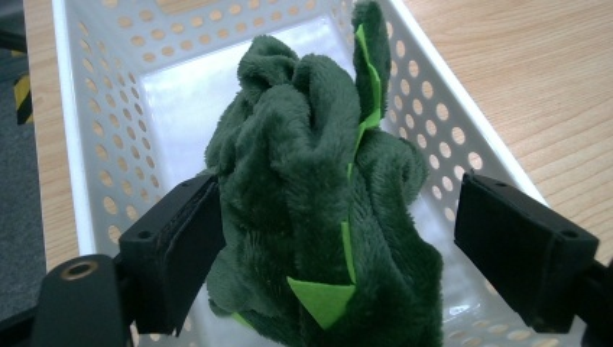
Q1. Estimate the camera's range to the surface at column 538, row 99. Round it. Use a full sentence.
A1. Measured from the camera, the surface at column 538, row 99 is 22 cm away.

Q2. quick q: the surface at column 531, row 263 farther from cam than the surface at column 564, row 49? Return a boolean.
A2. False

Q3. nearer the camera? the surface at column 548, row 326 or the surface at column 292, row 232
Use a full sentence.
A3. Looking at the surface at column 548, row 326 and the surface at column 292, row 232, what sits nearer the lens is the surface at column 548, row 326.

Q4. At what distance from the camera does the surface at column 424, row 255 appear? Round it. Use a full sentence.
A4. The surface at column 424, row 255 lies at roughly 10 cm from the camera.

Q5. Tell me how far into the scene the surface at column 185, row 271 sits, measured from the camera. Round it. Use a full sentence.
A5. The surface at column 185, row 271 has a depth from the camera of 7 cm.

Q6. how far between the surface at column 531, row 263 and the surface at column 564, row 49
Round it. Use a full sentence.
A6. The vector from the surface at column 531, row 263 to the surface at column 564, row 49 has a length of 25 cm.

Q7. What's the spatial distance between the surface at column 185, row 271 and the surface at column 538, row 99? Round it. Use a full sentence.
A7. The actual distance between the surface at column 185, row 271 and the surface at column 538, row 99 is close to 25 cm.

